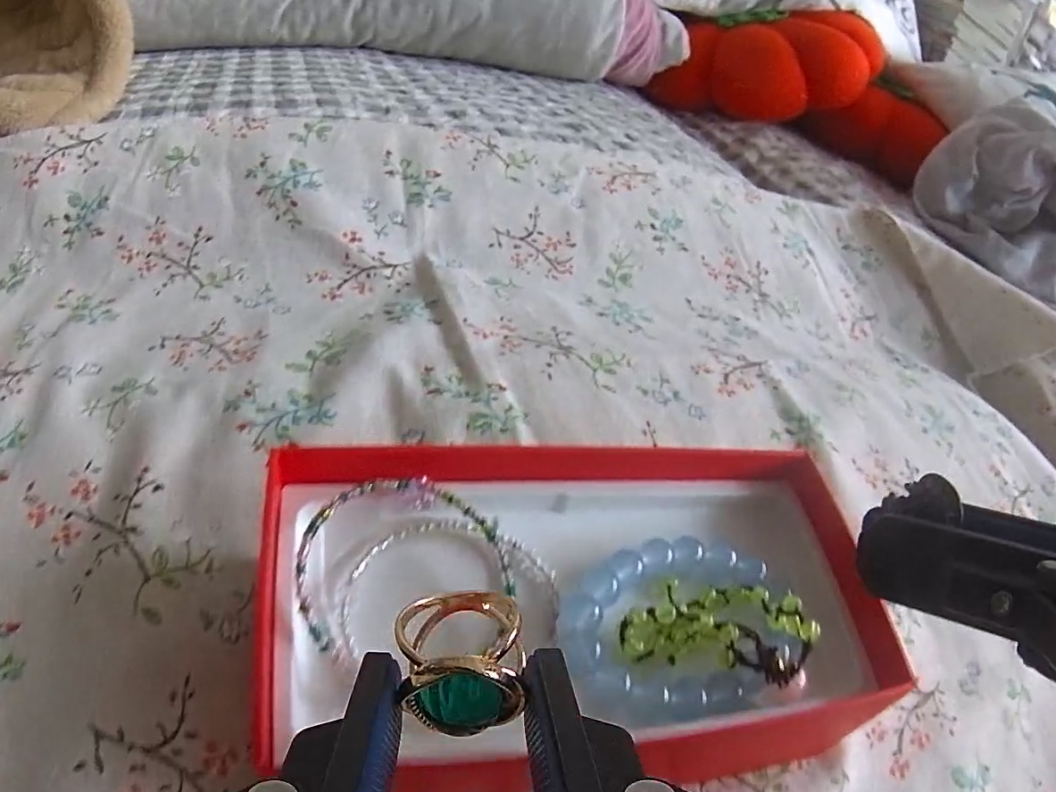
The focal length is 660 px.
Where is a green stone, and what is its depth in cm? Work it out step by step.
Pixel: (455, 702)
Opposite edges: (417, 693), (502, 708)
Apparent span = √((502 - 417)² + (708 - 693)²) = 86 px
Real span ≈ 1.5 cm
Depth = focal length × real span / apparent span = 660 × 1.5 / 86 = 11.5 cm
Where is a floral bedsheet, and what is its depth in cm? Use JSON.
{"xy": [33, 363], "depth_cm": 25.5}
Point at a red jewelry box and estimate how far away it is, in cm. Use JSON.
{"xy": [718, 746], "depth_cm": 15.1}
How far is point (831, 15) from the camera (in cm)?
59.3
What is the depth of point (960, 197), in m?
0.522
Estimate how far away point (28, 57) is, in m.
0.361
